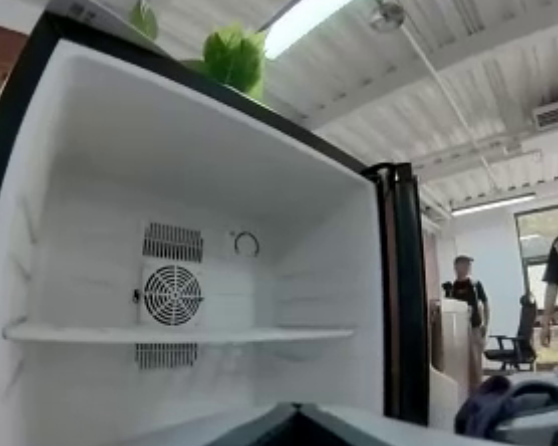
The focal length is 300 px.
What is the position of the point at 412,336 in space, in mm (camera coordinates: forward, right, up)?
(331, 162, -135)

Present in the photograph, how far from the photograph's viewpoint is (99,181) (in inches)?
13.74

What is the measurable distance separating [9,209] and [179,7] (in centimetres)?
216.9

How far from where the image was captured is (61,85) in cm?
18.9

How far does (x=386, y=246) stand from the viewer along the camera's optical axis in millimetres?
377

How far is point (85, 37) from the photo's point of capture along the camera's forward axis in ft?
0.621

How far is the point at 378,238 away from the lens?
0.377 m

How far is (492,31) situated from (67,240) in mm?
2635

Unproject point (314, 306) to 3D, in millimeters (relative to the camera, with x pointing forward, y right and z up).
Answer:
(421, 50, -119)

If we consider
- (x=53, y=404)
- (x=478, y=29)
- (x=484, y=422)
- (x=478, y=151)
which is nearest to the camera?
(x=484, y=422)

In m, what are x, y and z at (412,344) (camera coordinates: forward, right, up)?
(0.328, 0.161, -0.144)

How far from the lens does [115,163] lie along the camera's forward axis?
32.2cm

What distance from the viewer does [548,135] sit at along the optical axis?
2316mm

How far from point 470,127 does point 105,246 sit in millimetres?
3484

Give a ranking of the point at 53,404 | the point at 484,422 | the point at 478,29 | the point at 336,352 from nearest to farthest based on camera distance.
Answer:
the point at 484,422 → the point at 53,404 → the point at 336,352 → the point at 478,29

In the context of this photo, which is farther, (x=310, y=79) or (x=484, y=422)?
(x=310, y=79)

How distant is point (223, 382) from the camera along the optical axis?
1.313ft

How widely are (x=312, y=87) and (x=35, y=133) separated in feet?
8.670

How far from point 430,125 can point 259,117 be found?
314.1 centimetres

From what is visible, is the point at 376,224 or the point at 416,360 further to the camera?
the point at 376,224

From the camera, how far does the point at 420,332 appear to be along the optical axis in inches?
12.96

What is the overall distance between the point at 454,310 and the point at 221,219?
5.966ft

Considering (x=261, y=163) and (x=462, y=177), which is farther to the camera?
(x=462, y=177)
